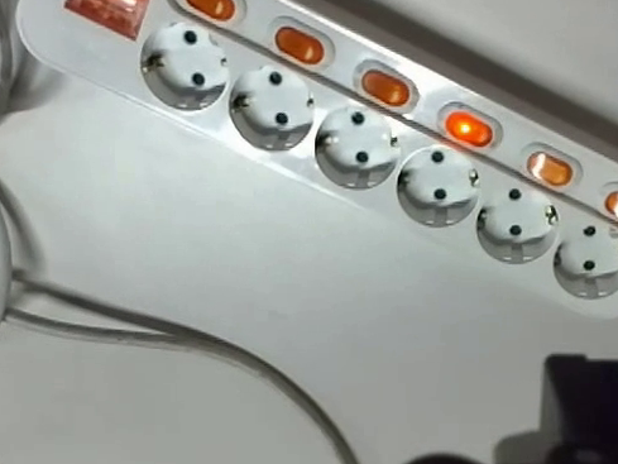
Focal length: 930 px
(1) Find the depth of the spot at <364, 152>.
Solution: 45.2 centimeters, roughly.
(2) Depth of the spot at <355, 400> from the viewer?
Solution: Looks like 53.2 centimeters.
(3) Which one is closer up, the spot at <557, 68> or the spot at <166, 372>?
Solution: The spot at <557, 68> is the nearer one.
(4) If you measured straight from the spot at <516, 166> to the spot at <364, 152> with a ruler, what would you get?
Solution: Around 7.3 centimeters.
(5) Is the spot at <516, 166> more than 76 centimeters from where the picture was taken? (yes/no)
Solution: No
(6) Check whether the distance from the camera to the spot at <420, 311> is below 80 centimeters. (yes/no)
Solution: Yes
(7) Is the spot at <144, 360> nearer than 110 centimeters to the camera or not? (yes/no)
Solution: Yes
(8) Please give distance of the spot at <355, 400> from the spot at <420, 311>.
Solution: My estimate is 7.0 centimeters.
